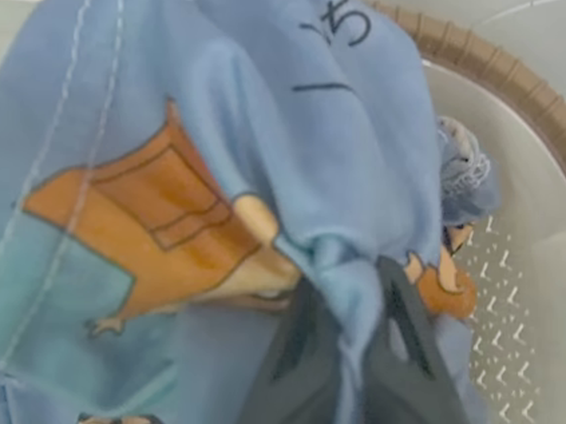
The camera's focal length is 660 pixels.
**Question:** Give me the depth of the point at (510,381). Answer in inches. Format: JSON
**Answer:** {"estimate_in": 8.4}

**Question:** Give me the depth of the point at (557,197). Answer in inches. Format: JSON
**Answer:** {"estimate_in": 7.2}

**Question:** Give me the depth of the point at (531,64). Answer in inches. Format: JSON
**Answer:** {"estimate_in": 10.1}

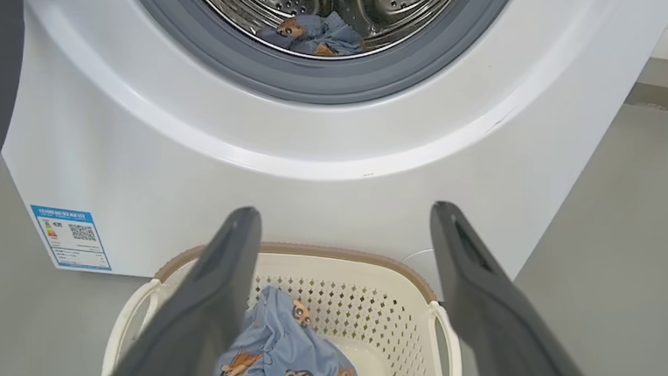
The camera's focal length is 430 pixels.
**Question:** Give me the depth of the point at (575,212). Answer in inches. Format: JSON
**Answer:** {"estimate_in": 31.3}

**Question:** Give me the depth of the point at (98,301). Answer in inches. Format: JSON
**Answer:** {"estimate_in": 22.1}

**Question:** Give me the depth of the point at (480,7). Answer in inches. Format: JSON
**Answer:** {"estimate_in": 13.3}

